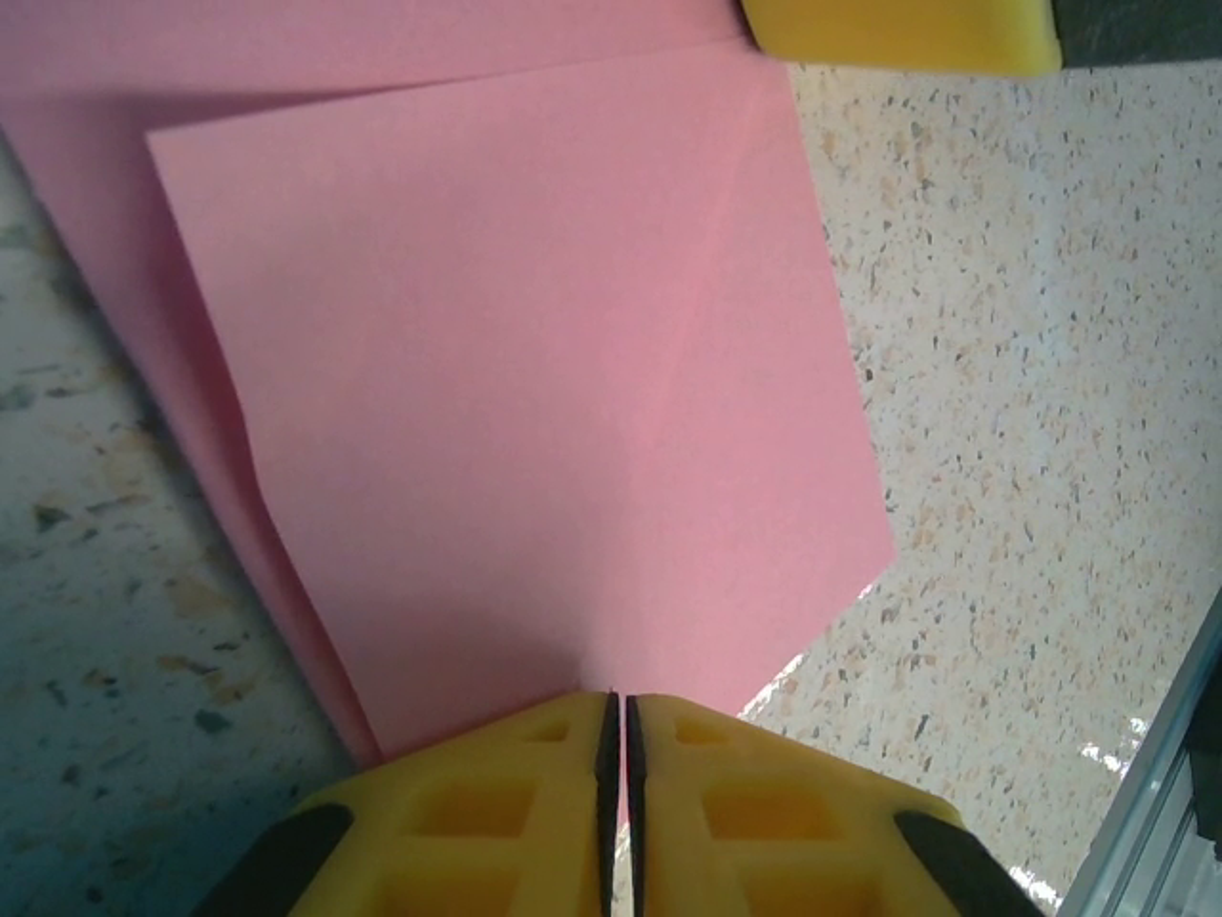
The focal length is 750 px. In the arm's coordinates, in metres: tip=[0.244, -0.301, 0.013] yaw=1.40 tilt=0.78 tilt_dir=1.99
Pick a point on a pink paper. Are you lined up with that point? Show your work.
Pink paper: pixel (524, 310)
Where the gripper would land if lowered straight down: (602, 720)
Gap right in the picture: about -0.012 m
Gap up in the picture: about 0.052 m
Picture right, in the arm's axes = (cos(yaw), sin(yaw)) = (cos(1.40), sin(1.40)) = (0.170, 0.985)
Picture up, in the arm's axes = (-sin(yaw), cos(yaw)) = (-0.985, 0.170)
Move = gap right * picture right + gap up * picture up = -0.012 * (0.170, 0.985) + 0.052 * (-0.985, 0.170) = (-0.053, -0.003) m
Target = tip + move = (0.244, -0.301) + (-0.053, -0.003) = (0.191, -0.304) m
Length of the move = sqrt((-0.053)^2 + (-0.003)^2) = 0.053 m
Lined up (within 0.02 m)? 0.053 >= 0.02, so no
